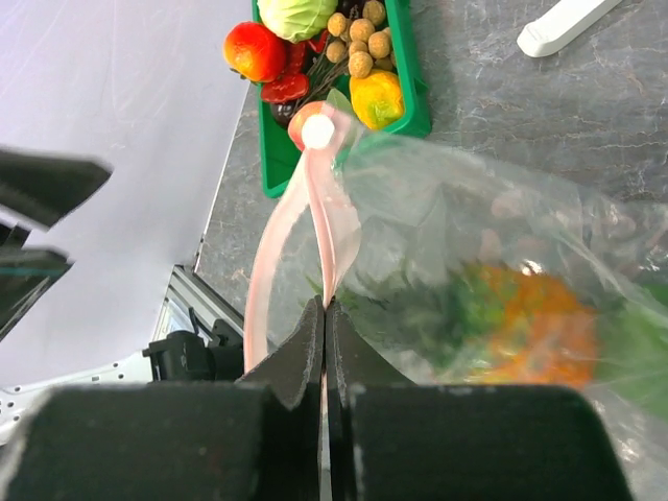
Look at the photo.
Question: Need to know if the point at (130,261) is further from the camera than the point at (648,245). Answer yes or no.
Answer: yes

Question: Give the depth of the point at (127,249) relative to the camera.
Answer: 78.1 cm

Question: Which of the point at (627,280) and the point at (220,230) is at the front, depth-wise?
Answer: the point at (627,280)

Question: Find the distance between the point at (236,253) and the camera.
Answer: 70.4 cm

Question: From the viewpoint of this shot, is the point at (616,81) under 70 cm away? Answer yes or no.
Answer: yes

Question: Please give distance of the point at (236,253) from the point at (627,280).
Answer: 55.4 cm

